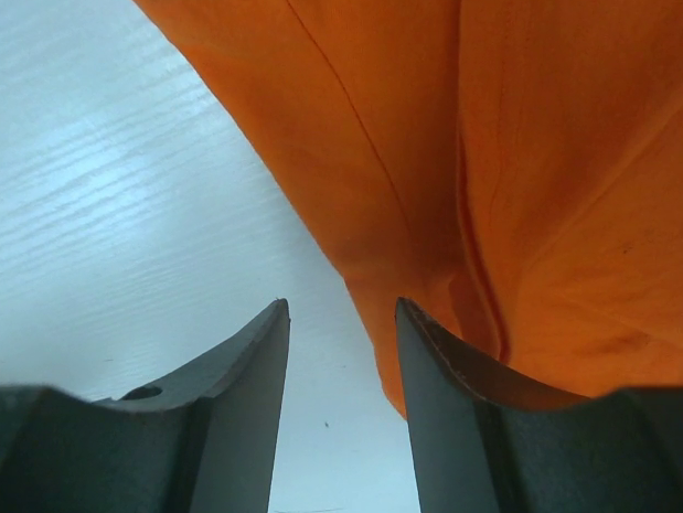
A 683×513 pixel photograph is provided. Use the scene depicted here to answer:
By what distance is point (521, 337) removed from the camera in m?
0.180

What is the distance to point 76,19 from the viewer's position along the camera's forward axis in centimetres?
13.7

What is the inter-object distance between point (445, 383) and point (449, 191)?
0.287 feet

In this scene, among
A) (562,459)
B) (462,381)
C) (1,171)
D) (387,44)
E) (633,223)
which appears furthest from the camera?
(1,171)

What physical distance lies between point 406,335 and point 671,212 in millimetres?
103

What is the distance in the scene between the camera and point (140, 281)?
194 mm

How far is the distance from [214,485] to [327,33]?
120 millimetres

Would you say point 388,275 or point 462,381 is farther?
point 388,275

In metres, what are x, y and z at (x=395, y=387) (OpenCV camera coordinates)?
(0.026, 0.063, 0.205)

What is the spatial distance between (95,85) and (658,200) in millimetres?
196

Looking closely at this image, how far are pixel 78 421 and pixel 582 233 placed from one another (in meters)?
0.160

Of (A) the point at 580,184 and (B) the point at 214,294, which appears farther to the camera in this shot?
(B) the point at 214,294

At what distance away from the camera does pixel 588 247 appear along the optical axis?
155 mm

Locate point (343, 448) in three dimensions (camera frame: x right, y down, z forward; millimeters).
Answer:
(1, 111, 247)

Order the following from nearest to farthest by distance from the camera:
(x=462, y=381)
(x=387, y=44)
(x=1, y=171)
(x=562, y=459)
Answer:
1. (x=562, y=459)
2. (x=462, y=381)
3. (x=387, y=44)
4. (x=1, y=171)

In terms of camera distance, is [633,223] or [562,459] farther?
[633,223]

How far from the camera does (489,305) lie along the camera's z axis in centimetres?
16.7

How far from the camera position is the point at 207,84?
0.141 meters

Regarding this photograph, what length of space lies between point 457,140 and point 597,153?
0.148 feet

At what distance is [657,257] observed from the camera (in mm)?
155

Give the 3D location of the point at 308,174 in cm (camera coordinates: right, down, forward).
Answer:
(-1.2, -2.9, 15.3)

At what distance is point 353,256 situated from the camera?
171 millimetres

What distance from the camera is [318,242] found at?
0.170 m
